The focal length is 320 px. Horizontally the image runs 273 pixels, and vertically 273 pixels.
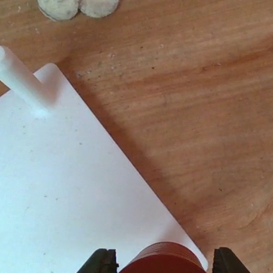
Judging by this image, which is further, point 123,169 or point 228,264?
point 123,169

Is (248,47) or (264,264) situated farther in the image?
(248,47)

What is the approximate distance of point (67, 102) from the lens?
0.204m

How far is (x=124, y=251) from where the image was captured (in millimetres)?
180

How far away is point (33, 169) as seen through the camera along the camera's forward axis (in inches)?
7.73

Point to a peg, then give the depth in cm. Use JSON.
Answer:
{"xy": [16, 76], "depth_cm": 16.4}

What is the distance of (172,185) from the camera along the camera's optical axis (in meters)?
0.202

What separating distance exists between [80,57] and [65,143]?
66 millimetres

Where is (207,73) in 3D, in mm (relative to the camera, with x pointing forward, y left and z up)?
(217, -48, 42)

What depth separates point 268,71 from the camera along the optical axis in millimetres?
214

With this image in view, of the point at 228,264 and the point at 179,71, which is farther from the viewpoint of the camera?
the point at 179,71

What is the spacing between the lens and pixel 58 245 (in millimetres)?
184

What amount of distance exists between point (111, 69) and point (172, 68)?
0.137 feet

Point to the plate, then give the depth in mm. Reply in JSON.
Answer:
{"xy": [49, 197], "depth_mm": 191}

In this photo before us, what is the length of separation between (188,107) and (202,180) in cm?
4.9

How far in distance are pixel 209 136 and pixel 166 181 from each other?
0.041 m

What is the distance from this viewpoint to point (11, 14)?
0.787ft

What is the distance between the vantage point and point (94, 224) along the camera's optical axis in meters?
0.185

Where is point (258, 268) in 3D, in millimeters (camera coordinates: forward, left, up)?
(185, -74, -80)
